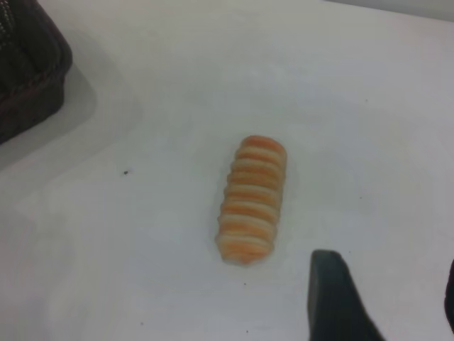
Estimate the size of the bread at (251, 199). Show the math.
Real size ≈ 14.2 cm
Opposite edges: (240, 262), (263, 137)
Apparent size = √((263 − 240)² + (262 − 137)²) = 127 px
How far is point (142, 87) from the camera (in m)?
0.563
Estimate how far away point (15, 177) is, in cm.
50.9
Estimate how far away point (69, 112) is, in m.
0.547
